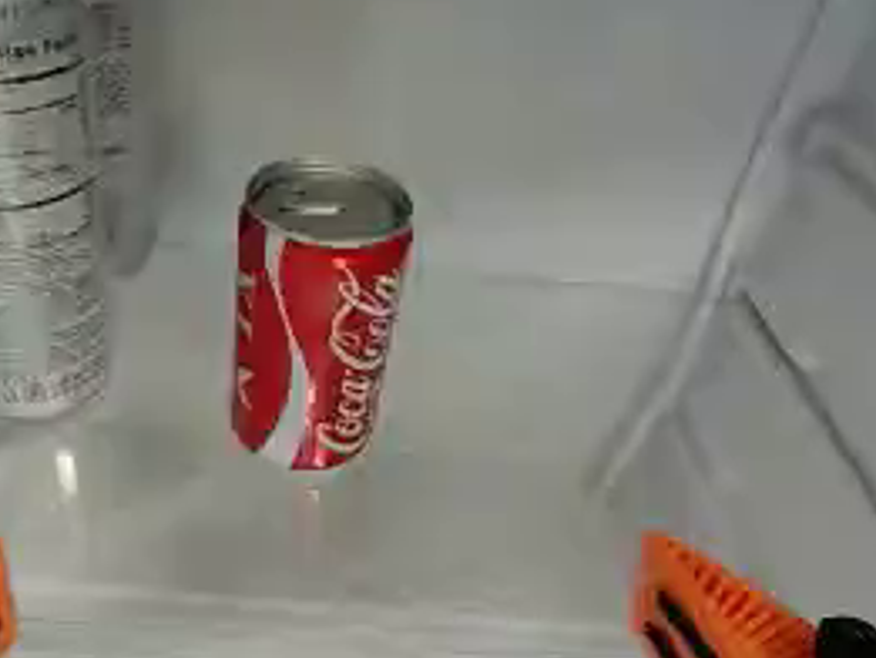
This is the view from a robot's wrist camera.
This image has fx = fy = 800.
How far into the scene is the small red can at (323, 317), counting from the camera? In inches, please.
Estimated at 10.0 in.
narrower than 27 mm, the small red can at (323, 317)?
no
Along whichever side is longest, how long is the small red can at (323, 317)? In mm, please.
I'd say 112 mm.
